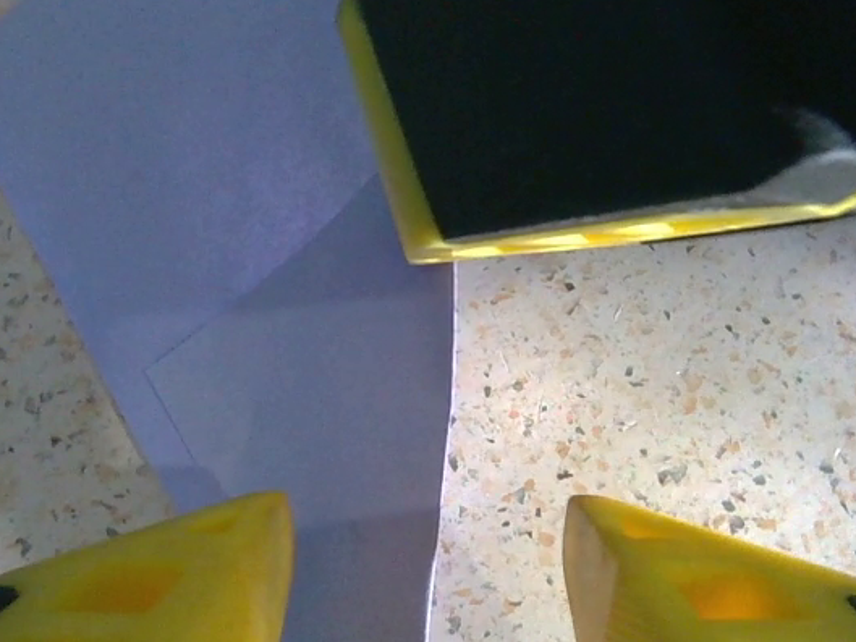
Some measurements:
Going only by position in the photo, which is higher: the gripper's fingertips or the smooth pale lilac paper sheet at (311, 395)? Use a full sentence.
In the photo, the smooth pale lilac paper sheet at (311, 395) appears higher than the gripper's fingertips.
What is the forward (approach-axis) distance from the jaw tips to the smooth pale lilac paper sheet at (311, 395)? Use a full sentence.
The fingertips would draw even with the smooth pale lilac paper sheet at (311, 395) after a forward move of 1.6 inches.
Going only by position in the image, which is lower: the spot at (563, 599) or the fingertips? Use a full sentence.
The spot at (563, 599) is lower in the image.
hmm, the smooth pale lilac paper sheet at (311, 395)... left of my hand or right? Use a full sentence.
In the photo, the smooth pale lilac paper sheet at (311, 395) is found to the left of the gripper.
